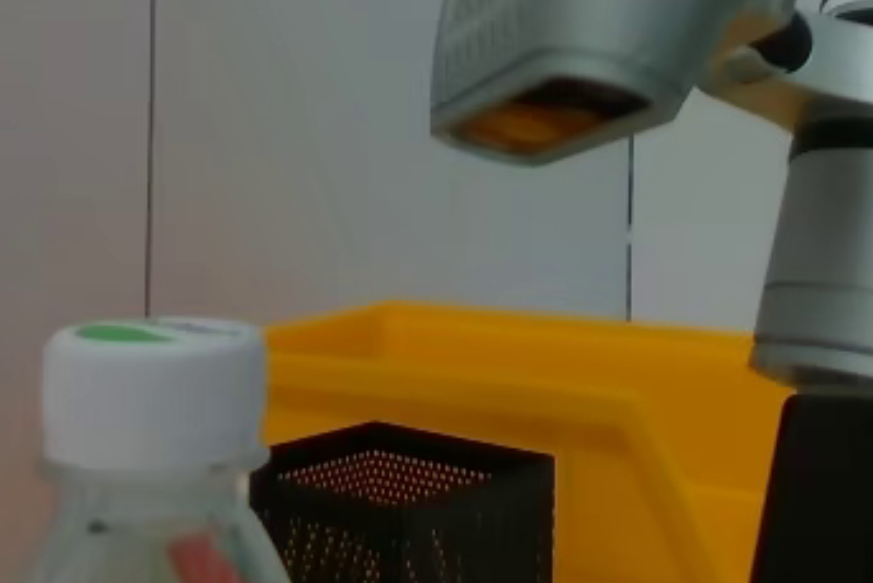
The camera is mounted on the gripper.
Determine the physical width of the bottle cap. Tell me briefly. 3.2 cm
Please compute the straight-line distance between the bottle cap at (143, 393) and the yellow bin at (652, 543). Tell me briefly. I'd say 30.3 cm.
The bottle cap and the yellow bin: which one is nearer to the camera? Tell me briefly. The bottle cap sits closer.
